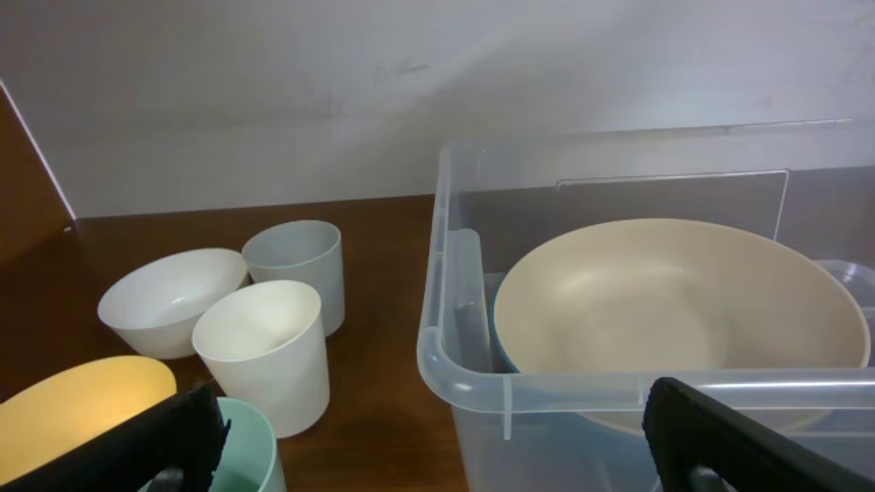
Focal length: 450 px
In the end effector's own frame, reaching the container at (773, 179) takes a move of 27.6 cm right, 3.8 cm down and 28.1 cm forward.
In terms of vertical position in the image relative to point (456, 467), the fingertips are further up.
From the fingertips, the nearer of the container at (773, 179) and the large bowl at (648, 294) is the large bowl.
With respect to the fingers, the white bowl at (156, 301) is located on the left.
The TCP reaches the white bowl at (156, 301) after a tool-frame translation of 26.2 cm left, 15.3 cm down and 27.3 cm forward.
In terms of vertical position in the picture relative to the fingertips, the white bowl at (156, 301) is further up.
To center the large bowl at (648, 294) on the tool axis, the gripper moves 16.2 cm right and 11.1 cm down.
